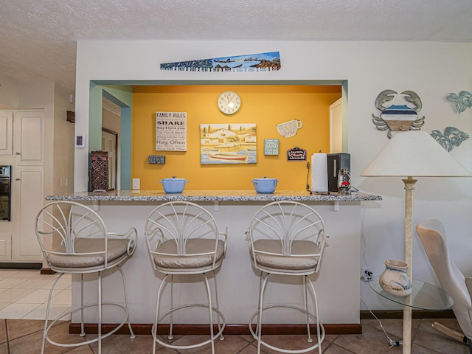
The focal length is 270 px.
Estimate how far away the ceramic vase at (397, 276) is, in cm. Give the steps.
Edges: (395, 260), (395, 295)
Real size ≈ 19.8 cm
Size in the image = 295 - 260 = 35 px
Distance = focal length * real size / size in the image = 270 * 19.8 / 35 = 152.7 cm
